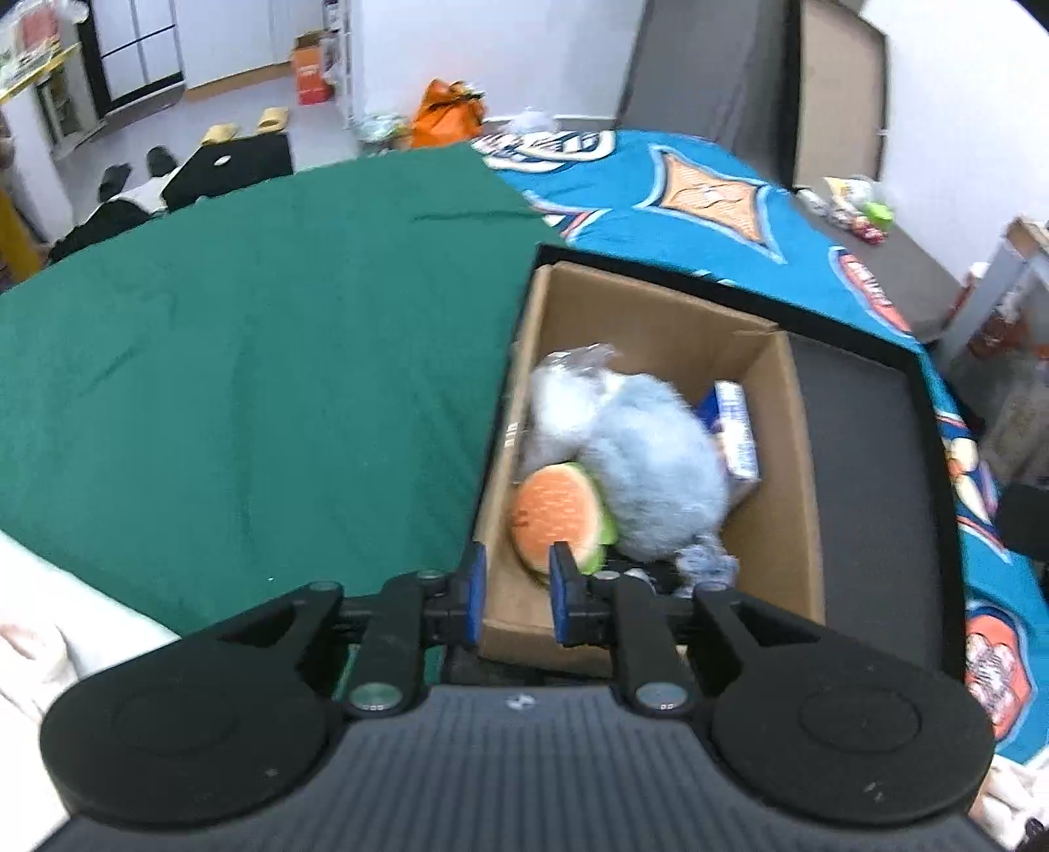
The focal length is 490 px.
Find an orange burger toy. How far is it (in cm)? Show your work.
Location: (558, 512)
Opposite edges: (510, 534), (605, 510)
Size in the image = √((605 − 510)² + (534 − 510)²) = 98 px
Actual size ≈ 5.0 cm
Depth = focal length × actual size / size in the image = 490 × 5.0 / 98 = 25.0 cm
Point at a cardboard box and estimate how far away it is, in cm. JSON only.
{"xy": [797, 459], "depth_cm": 23.1}
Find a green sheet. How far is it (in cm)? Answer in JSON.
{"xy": [250, 367], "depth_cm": 34.0}
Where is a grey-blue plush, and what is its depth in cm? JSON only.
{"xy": [656, 472], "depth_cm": 22.7}
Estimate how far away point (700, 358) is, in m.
0.302
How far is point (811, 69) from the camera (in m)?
0.548
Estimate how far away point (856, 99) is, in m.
0.613
